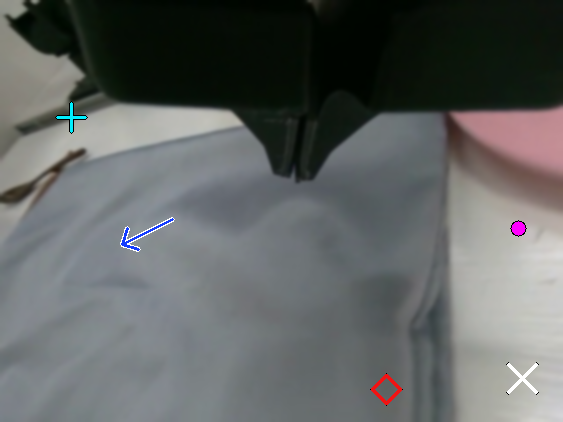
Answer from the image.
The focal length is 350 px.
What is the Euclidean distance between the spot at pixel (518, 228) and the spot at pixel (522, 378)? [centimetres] 7.4
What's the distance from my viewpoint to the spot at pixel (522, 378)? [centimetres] 14.5
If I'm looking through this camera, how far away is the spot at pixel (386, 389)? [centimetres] 16.1
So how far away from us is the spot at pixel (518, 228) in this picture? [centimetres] 18.0
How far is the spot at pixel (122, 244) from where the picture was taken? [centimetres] 32.3
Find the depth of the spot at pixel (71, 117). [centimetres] 61.2
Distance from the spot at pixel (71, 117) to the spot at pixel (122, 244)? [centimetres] 41.6
